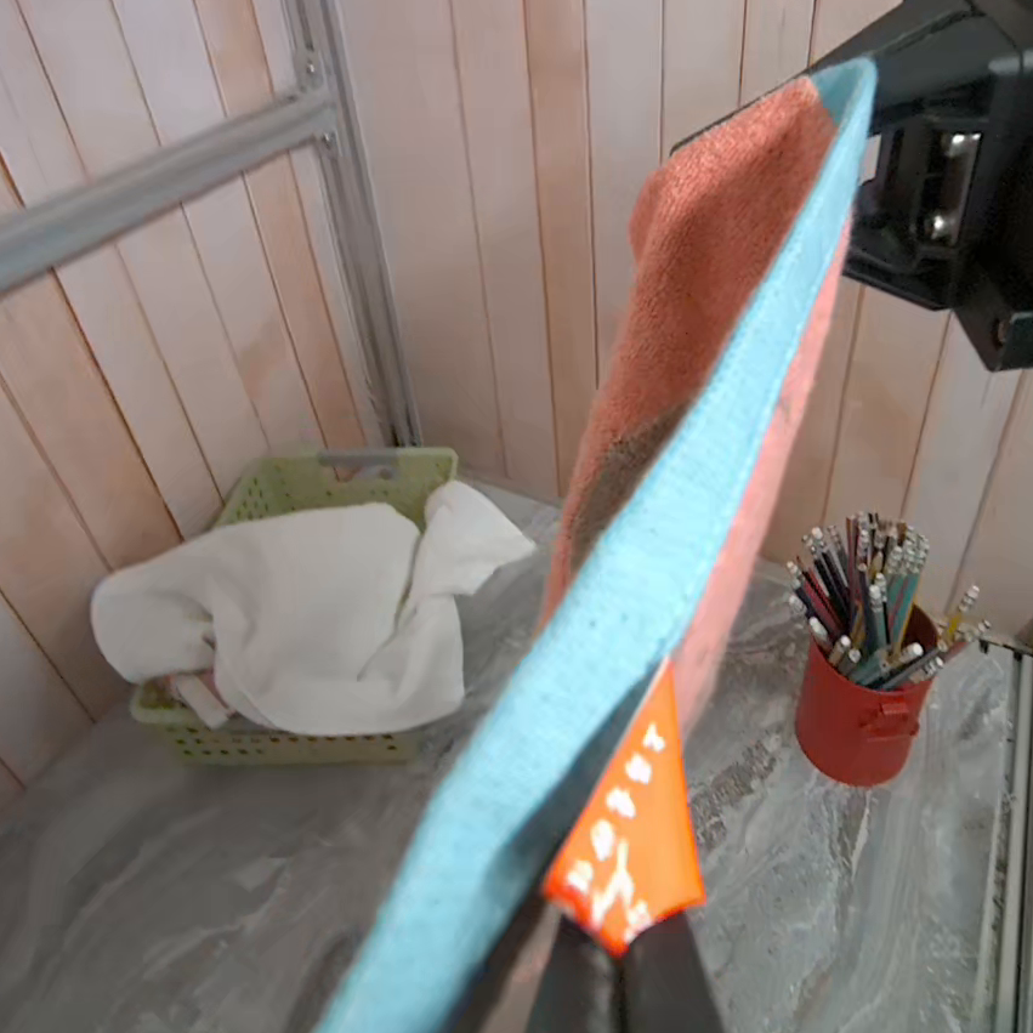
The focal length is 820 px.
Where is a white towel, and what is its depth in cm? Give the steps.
Position in the image: (304, 603)
Opposite edges: (300, 513), (341, 733)
Apparent size = sqrt((341 - 300)^2 + (733 - 513)^2) = 224 px
Actual size ≈ 18.6 cm
Distance from the camera = focal length * actual size / apparent size = 820 * 18.6 / 224 = 68.1 cm
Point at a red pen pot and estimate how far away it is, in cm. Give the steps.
Position in the image: (855, 725)
Opposite edges: (798, 704), (913, 739)
Apparent size = sqrt((913 - 798)^2 + (739 - 704)^2) = 120 px
Actual size ≈ 8.6 cm
Distance from the camera = focal length * actual size / apparent size = 820 * 8.6 / 120 = 58.8 cm
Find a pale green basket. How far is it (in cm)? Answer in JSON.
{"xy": [336, 477], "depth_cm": 84.1}
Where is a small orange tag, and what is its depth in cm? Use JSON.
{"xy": [628, 877], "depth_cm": 7.8}
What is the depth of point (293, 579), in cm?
66.2
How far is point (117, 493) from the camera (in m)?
0.696
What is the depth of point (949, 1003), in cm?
52.9
